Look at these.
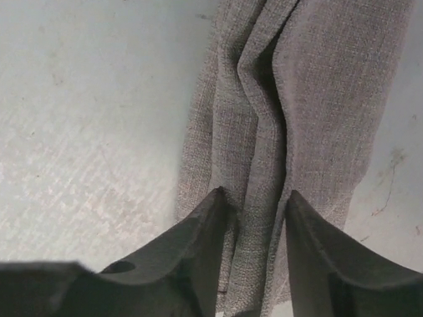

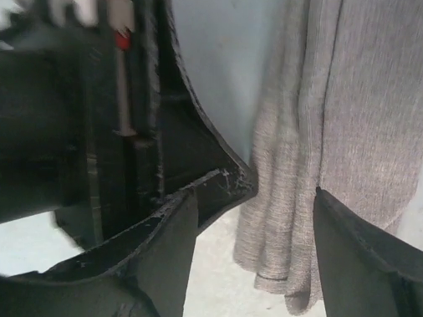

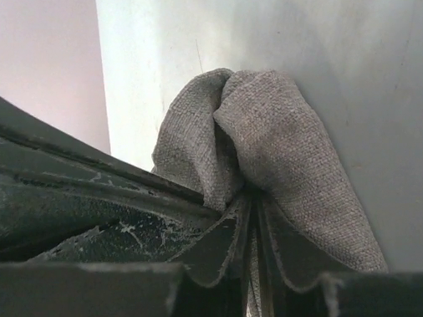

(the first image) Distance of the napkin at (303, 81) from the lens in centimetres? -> 14.4
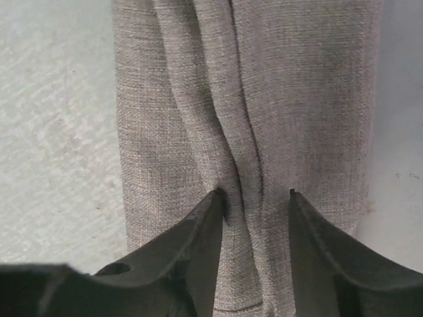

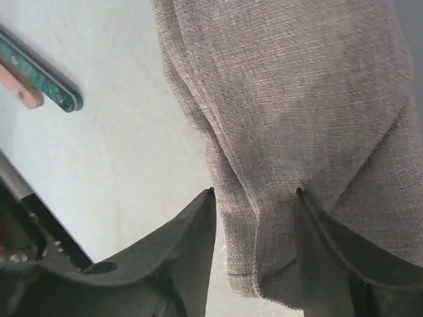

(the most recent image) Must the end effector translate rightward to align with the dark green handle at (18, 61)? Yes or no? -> no
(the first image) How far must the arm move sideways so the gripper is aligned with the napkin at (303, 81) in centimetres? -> right 2.0
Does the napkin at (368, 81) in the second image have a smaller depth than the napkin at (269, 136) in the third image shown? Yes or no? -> no
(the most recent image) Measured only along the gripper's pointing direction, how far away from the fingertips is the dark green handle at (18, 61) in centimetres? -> 10.9
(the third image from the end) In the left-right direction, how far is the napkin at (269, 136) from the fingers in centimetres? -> right 0.5
